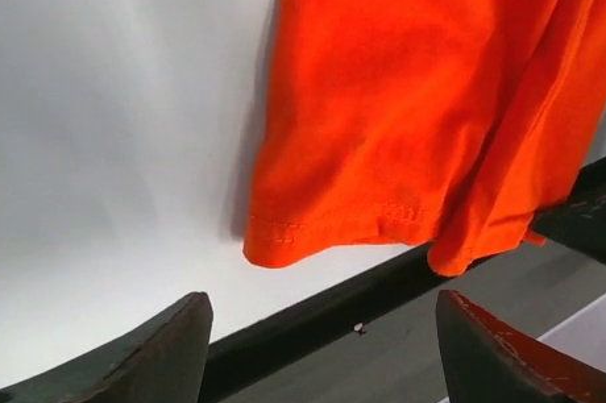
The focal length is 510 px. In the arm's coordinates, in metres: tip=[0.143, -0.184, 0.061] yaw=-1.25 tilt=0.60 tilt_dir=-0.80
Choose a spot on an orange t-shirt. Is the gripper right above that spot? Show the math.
Orange t-shirt: pixel (447, 53)
Spot straight below the gripper: (265, 239)
Error right in the image: about 0.078 m
Error up in the image: about 0.047 m
Image right, in the arm's axes = (cos(yaw), sin(yaw)) = (cos(-1.25), sin(-1.25)) = (0.315, -0.949)
Image up, in the arm's axes = (-sin(yaw), cos(yaw)) = (0.949, 0.315)
Move = error right * image right + error up * image up = 0.078 * (0.315, -0.949) + 0.047 * (0.949, 0.315) = (0.069, -0.059) m
Goal = tip + move = (0.143, -0.184) + (0.069, -0.059) = (0.212, -0.243) m
Distance to move = sqrt(0.069^2 + (-0.059)^2) = 0.091 m
Lined up (within 0.02 m)? 0.091 >= 0.02, so no
